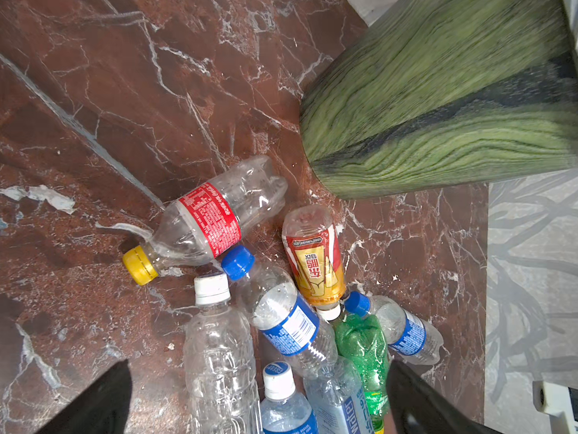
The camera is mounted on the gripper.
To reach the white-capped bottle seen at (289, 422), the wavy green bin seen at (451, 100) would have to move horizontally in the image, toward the left.
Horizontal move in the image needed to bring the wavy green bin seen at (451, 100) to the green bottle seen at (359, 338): left.
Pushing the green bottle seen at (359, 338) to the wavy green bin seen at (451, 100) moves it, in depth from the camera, closer
